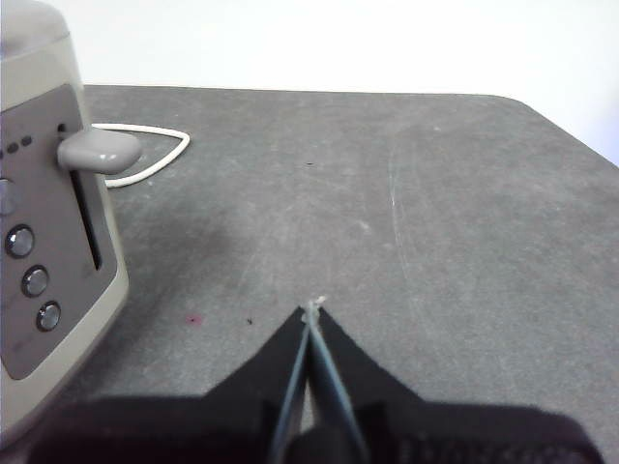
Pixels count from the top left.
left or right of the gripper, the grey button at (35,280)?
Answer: Left
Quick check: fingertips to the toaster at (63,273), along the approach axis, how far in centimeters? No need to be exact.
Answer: 7 centimeters
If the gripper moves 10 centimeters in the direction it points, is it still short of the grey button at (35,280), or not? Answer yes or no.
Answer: No
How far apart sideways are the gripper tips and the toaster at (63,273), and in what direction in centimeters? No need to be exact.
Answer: 12 centimeters left
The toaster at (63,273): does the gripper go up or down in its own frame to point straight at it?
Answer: Down
